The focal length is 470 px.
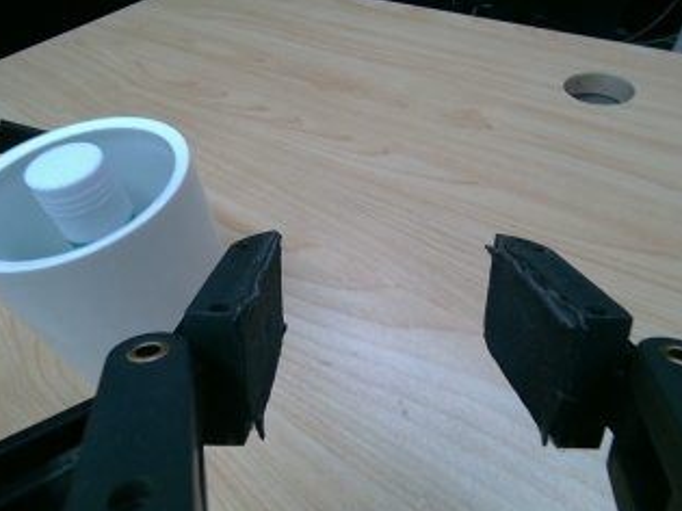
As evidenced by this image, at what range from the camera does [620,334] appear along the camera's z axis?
7.2 centimetres

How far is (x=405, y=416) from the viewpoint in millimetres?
193

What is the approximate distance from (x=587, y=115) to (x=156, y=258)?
30.6 cm

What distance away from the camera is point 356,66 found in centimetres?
41.4

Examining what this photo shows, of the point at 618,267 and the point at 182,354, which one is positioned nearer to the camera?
the point at 182,354

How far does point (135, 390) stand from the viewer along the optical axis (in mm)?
62

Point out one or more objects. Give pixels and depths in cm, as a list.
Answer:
- bottle [74,193]: 15.1 cm
- cup [96,256]: 14.1 cm

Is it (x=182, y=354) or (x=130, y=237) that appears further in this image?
(x=130, y=237)

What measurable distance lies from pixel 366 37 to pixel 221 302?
0.439 m

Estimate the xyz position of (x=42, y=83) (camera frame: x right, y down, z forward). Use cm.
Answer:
(-28.9, -16.7, 45.6)

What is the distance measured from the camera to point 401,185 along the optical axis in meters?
0.296

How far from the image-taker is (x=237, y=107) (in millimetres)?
385

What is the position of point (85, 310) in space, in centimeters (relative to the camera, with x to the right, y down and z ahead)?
(-8.3, 1.8, 15.3)

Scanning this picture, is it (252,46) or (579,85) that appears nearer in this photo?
(579,85)

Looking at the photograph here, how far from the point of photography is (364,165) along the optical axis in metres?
0.314

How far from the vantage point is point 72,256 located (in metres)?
0.140

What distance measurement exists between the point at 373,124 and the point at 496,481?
254 millimetres

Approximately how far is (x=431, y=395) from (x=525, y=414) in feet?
0.123
